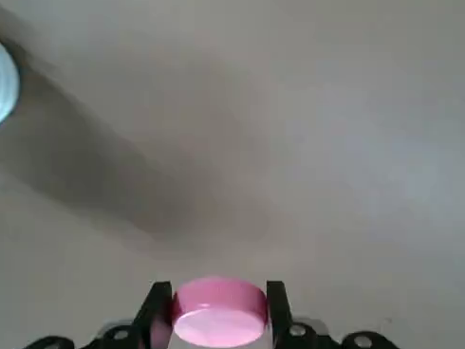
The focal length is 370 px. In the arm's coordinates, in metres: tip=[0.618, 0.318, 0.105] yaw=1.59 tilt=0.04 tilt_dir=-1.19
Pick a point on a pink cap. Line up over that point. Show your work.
Pink cap: pixel (220, 311)
Going straight down, the gripper lands at: (221, 296)
Offset right in the image ≈ 0.001 m
Offset up in the image ≈ 0.003 m
Image right, in the arm's axes = (cos(yaw), sin(yaw)) = (cos(1.59), sin(1.59)) = (-0.019, 1.000)
Image up, in the arm's axes = (-sin(yaw), cos(yaw)) = (-1.000, -0.019)
Move = offset right * image right + offset up * image up = 0.001 * (-0.019, 1.000) + 0.003 * (-1.000, -0.019) = (-0.003, 0.001) m
Goal = tip + move = (0.618, 0.318) + (-0.003, 0.001) = (0.615, 0.319) m
Distance to move = sqrt((-0.003)^2 + 0.001^2) = 0.003 m
Lined up before moving (within 0.02 m)? 0.003 < 0.02, so yes
